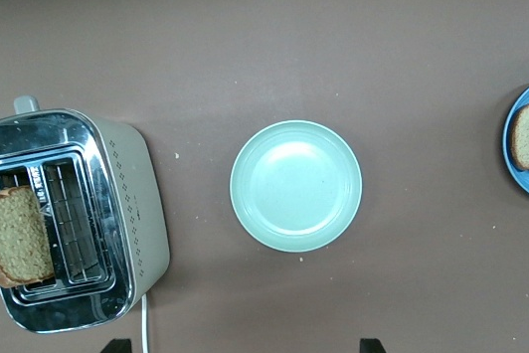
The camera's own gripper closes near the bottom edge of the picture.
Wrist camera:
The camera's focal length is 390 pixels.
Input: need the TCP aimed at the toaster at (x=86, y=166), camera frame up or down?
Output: up
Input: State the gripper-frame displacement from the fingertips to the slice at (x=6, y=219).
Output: left 0.268 m / up 0.022 m / forward 0.238 m
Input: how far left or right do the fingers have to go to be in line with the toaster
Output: left 0.192 m
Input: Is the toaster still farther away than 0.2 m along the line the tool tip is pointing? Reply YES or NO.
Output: YES
